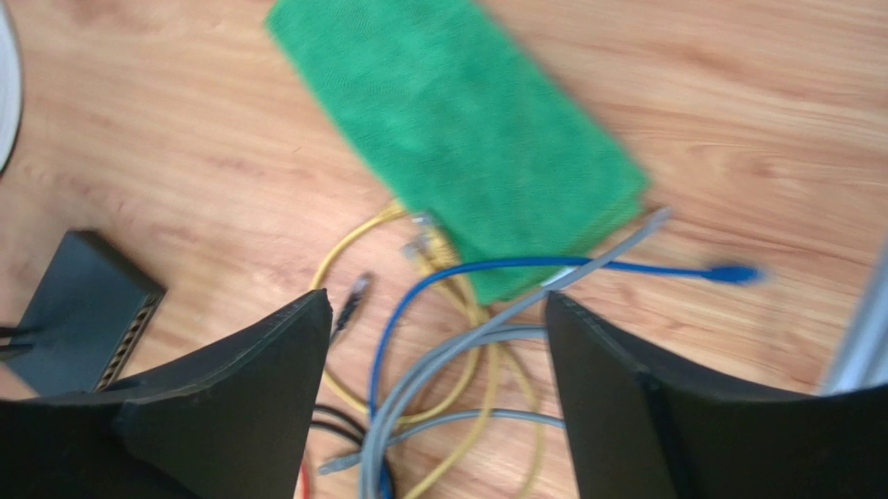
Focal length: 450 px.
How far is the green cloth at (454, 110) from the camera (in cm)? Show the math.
Physical size ≈ 14.4 cm
Opposite edges: (383, 183), (518, 46)
Apparent size = √((518 - 383)² + (183 - 46)²) = 192 px
Depth = focal length × physical size / apparent size = 450 × 14.4 / 192 = 33.8 cm
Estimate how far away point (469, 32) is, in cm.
33.7
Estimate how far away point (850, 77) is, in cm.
29.6
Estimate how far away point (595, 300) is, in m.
0.339
